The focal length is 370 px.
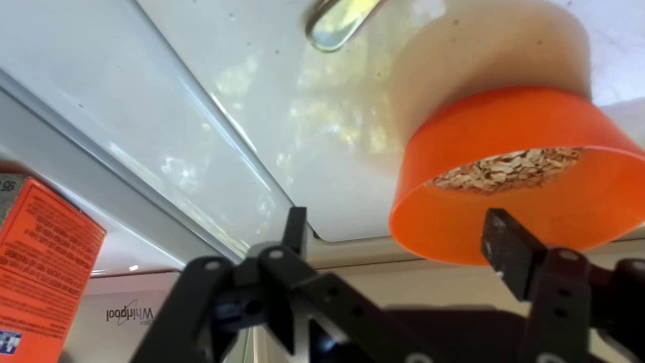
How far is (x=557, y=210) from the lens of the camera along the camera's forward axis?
21.3 centimetres

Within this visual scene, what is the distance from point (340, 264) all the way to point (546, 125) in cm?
24.3

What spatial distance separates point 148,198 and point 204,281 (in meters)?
0.280

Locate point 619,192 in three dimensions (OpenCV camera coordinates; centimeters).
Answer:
(14.5, 0.5, 18.2)

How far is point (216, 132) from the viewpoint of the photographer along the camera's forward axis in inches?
8.44

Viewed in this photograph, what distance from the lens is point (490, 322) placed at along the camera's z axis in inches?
3.58

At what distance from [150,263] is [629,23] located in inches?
16.26

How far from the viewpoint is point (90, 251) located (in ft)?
1.009

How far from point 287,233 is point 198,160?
128mm

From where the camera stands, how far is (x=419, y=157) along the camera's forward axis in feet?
0.573

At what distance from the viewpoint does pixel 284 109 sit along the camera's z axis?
0.195 m

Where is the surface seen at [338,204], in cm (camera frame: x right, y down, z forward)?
(1.0, 1.7, 27.8)

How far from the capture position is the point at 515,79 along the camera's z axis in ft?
0.556

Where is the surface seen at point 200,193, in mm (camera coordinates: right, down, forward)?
(-91, 8, 270)

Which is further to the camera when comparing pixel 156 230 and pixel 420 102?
pixel 156 230

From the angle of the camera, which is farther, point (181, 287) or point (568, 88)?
point (568, 88)

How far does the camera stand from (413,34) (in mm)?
153

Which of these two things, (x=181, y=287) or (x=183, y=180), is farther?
(x=183, y=180)

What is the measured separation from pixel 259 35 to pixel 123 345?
382 mm

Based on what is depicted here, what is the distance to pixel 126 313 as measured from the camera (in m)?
0.398

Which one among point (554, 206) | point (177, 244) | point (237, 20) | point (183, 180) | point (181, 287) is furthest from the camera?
point (177, 244)

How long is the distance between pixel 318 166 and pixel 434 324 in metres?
0.157

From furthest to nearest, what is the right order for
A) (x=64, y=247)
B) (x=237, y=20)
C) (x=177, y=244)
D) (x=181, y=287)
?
1. (x=177, y=244)
2. (x=64, y=247)
3. (x=237, y=20)
4. (x=181, y=287)
